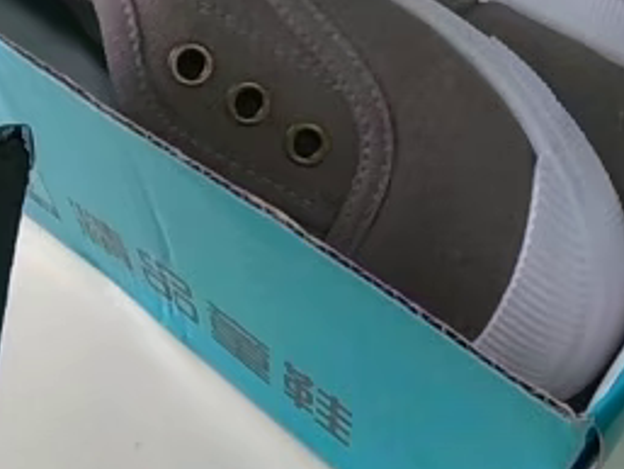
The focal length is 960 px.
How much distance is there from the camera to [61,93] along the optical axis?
0.13 m

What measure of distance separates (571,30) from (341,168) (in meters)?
0.06

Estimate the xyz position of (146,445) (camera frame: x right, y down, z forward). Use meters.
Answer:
(-0.029, 0.037, 0.171)

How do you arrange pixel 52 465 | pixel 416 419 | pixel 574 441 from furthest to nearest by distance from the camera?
pixel 52 465 → pixel 416 419 → pixel 574 441

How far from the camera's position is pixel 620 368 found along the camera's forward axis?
12.1 centimetres

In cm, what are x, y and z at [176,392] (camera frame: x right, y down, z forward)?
(-2.5, 2.8, 17.5)

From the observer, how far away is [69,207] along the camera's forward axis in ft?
0.54

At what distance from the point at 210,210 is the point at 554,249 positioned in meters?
0.05

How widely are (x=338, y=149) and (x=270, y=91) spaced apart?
0.01 meters

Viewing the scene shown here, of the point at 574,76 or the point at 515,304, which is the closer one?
the point at 515,304

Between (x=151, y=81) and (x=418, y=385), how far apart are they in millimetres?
64

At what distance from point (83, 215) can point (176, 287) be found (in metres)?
0.02

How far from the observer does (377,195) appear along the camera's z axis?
0.15 metres

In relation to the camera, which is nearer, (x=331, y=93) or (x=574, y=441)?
(x=574, y=441)

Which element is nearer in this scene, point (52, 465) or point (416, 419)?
point (416, 419)

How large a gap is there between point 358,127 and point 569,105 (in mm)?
46

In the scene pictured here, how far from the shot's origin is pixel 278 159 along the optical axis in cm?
14.9

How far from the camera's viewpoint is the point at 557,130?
14.9cm

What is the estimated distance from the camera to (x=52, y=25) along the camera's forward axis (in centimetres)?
15.7

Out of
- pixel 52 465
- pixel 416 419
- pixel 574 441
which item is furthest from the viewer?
pixel 52 465

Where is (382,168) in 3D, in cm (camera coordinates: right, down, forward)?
(1.1, -1.0, 14.7)

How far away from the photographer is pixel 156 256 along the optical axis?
0.504ft

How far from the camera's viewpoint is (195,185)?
12.3cm
